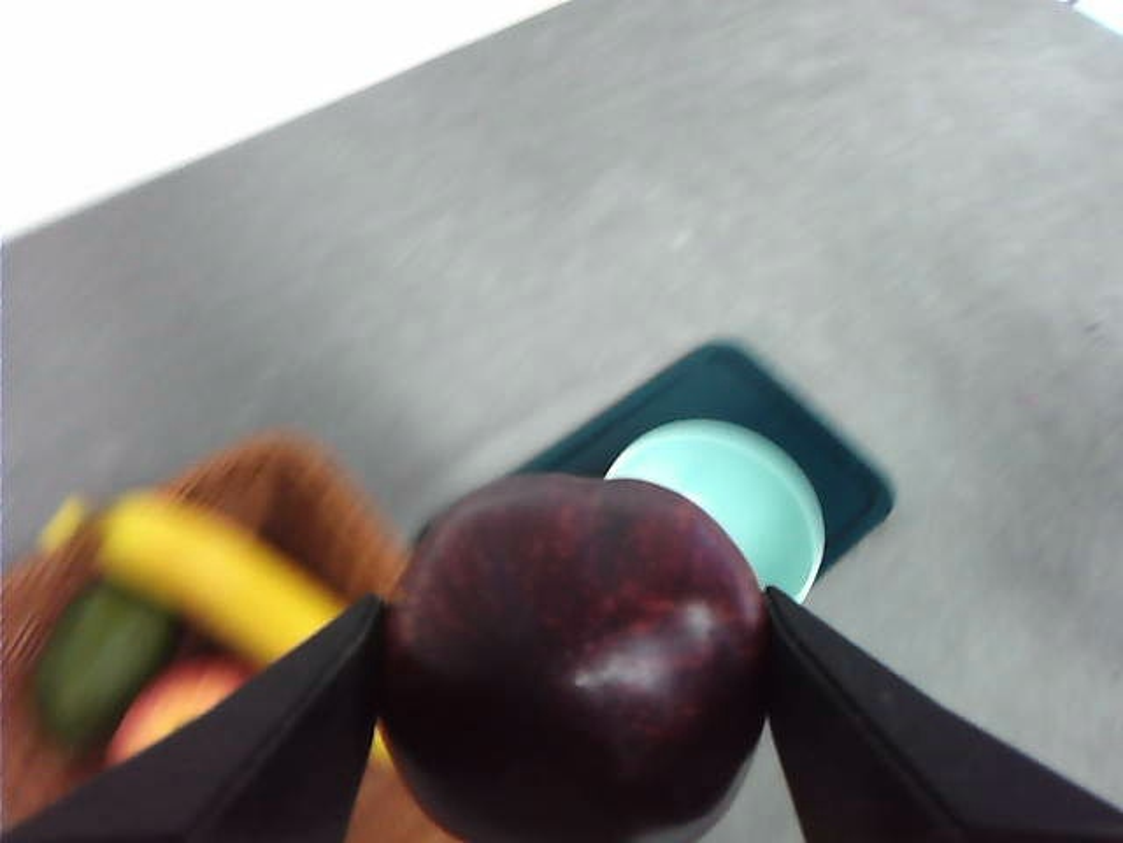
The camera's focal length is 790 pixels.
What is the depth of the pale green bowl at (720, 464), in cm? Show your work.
Real size ~ 11.5 cm
Edges: (650, 432), (822, 553)
Apparent size = sqrt((822 - 650)**2 + (553 - 432)**2) = 210 px
Distance = focal length * real size / apparent size = 790 * 11.5 / 210 = 43.3 cm
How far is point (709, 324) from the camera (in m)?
0.565
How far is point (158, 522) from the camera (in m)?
0.370
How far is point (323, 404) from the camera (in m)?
0.506
